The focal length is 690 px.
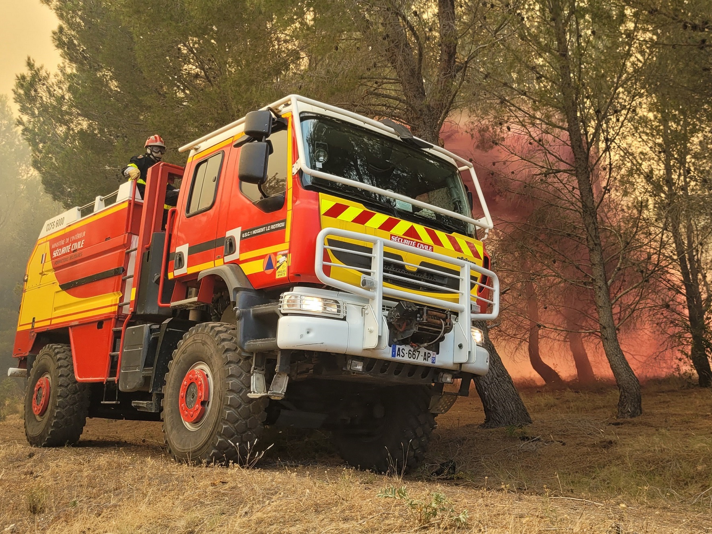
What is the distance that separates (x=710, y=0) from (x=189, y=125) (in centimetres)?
761

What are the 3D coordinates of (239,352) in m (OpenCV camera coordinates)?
(-0.93, 0.68, 5.48)

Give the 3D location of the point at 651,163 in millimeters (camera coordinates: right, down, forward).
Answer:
(4646, -1629, 10831)

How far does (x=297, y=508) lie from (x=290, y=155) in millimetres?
2847

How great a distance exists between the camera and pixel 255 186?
18.9 feet

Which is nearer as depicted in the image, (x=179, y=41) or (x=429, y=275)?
(x=429, y=275)

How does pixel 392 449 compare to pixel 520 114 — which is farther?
pixel 520 114

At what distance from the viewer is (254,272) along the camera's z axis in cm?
556

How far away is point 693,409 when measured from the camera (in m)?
10.6

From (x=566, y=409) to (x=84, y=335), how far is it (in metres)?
8.20

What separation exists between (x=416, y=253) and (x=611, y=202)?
23.8 ft

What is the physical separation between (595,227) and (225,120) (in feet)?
18.9

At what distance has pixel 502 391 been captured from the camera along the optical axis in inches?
381

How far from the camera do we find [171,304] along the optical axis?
6624 millimetres

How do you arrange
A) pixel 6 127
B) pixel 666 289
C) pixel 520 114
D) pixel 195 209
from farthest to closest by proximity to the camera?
1. pixel 6 127
2. pixel 666 289
3. pixel 520 114
4. pixel 195 209

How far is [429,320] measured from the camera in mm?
5395

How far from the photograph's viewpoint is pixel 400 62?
9.95 metres

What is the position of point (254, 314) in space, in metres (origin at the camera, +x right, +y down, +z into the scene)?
(-0.80, 0.37, 5.43)

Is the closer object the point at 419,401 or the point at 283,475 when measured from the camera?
the point at 283,475

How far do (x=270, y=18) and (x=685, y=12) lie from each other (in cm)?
555

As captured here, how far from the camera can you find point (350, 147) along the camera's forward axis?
597 centimetres

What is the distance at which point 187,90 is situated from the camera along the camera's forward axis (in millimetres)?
12077

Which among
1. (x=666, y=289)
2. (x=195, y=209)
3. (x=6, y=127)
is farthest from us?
(x=6, y=127)
